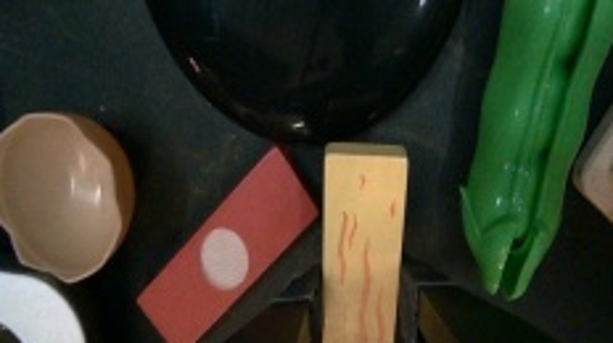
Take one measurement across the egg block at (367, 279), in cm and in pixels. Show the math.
Physical span ~ 2.3 cm
Edges: (322, 279), (396, 280)
Span in the image = sqrt((396 - 322)**2 + (280 - 279)**2) = 74 px
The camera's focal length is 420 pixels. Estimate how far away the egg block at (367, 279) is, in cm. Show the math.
Distance = focal length * physical span / span in the image = 420 * 2.3 / 74 = 13.1 cm
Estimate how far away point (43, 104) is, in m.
0.15
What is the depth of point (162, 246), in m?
0.16
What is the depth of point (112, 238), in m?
0.14
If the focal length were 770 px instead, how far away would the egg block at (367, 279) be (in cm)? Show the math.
Distance = focal length * physical span / span in the image = 770 * 2.3 / 74 = 23.9 cm
